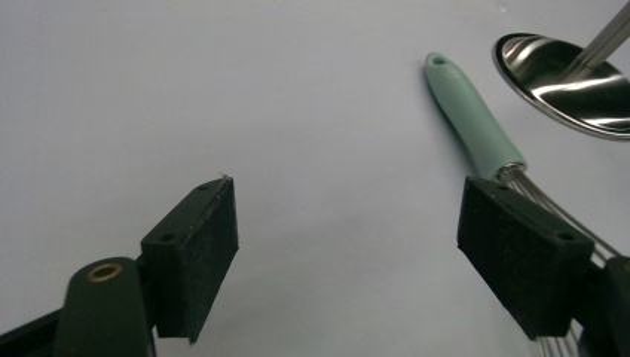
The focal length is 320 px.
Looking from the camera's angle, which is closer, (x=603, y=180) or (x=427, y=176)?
(x=427, y=176)

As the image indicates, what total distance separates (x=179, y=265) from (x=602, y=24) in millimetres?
543

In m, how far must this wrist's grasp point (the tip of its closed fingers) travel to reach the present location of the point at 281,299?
0.057

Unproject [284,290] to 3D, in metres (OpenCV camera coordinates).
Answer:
(-0.014, 0.049, 0.142)

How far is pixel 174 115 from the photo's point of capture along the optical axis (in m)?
0.188

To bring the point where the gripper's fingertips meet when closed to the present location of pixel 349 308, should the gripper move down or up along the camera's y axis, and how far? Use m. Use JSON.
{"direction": "down", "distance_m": 0.050}

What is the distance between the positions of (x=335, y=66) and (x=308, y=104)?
0.051 meters

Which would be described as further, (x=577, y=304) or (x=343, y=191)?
(x=343, y=191)

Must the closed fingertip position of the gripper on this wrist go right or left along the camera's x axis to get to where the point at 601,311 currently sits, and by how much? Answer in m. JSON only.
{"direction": "right", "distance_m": 0.045}

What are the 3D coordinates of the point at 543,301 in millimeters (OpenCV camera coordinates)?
(49, 26, 68)

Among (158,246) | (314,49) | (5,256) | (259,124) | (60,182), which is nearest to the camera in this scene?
(158,246)

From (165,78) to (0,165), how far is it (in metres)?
0.095

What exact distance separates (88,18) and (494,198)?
276mm

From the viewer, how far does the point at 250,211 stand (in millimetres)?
161

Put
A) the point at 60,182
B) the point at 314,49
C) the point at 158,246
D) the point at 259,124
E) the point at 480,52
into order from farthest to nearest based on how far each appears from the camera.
the point at 480,52 > the point at 314,49 > the point at 259,124 > the point at 60,182 > the point at 158,246

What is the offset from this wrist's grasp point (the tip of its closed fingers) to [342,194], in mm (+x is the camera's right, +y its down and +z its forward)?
(5, 1, 63)

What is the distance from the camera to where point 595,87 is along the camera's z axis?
282 millimetres

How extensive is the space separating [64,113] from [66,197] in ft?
0.184

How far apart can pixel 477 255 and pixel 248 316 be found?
0.092m

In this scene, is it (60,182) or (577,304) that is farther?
(60,182)

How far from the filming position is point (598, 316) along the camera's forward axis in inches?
2.46

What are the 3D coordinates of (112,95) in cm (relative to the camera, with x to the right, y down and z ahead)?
(-11.9, -4.9, 18.8)

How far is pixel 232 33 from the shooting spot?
0.804ft

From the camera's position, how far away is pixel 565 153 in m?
0.233

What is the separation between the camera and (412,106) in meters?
0.232

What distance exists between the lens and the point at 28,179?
0.493ft

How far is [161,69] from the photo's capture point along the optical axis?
0.683ft
